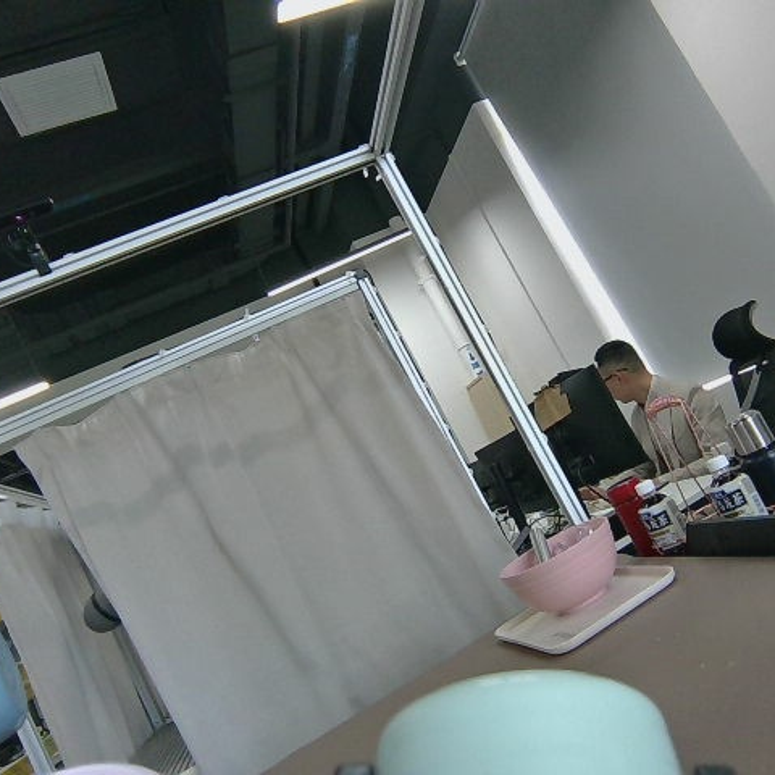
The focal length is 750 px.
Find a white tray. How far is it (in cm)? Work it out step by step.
Pixel: (554, 633)
Edge pixels: (519, 643), (673, 570)
Size in pixels = √((673 - 519)² + (643 - 570)²) = 170 px
Actual size ≈ 25.7 cm
Distance = focal length · actual size / size in pixels = 750 · 25.7 / 170 = 113.4 cm
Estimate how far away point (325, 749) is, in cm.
114.6
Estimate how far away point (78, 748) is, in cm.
195.4
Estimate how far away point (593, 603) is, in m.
1.14
